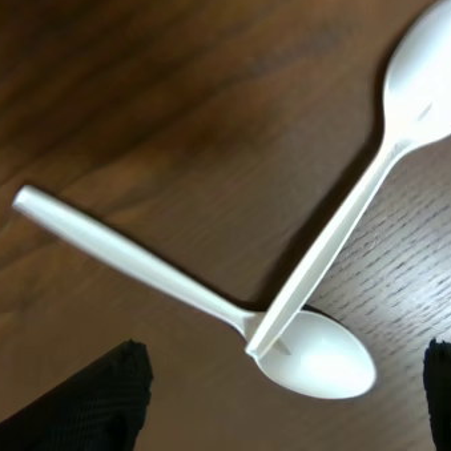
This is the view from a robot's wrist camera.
Operator: Is the spoon near 446,52 right of the gripper or left of it?
Robot: Right
Operator: After going 7.1 centimetres forward, am I still short of the spoon near 446,52? Write 1 for yes and 0 for no.
Robot: 1
Operator: If I want the jaws centered on the spoon near 446,52 vertically in the wrist view, how far up or down do I go?
Robot: Up: 5.5 centimetres
